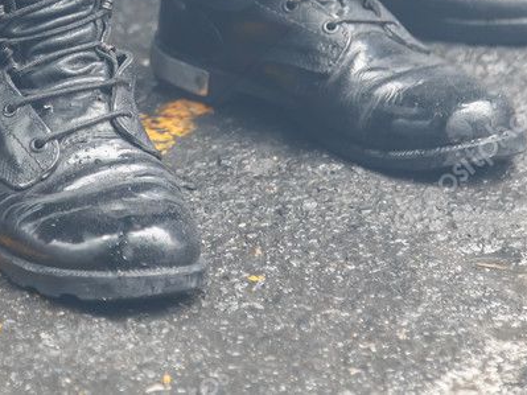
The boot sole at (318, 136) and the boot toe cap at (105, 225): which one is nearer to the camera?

boot toe cap

